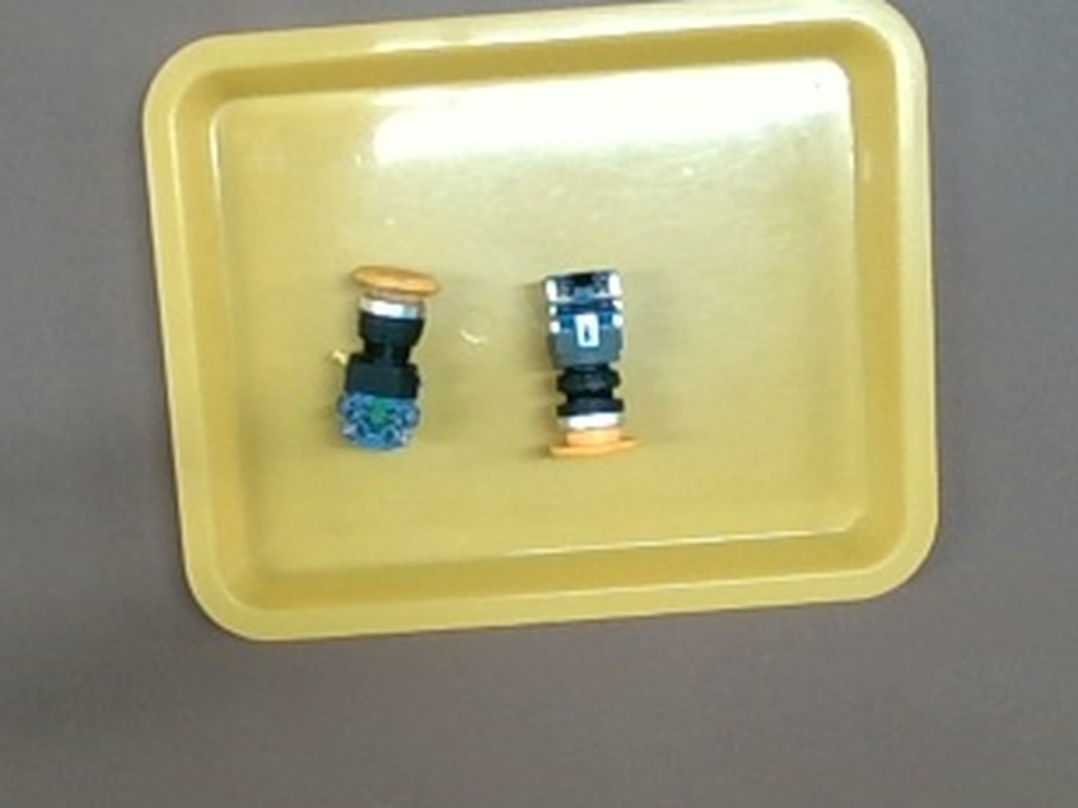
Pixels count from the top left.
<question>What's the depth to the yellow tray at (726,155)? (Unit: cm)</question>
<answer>~60 cm</answer>
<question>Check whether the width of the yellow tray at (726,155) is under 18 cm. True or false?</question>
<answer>false</answer>
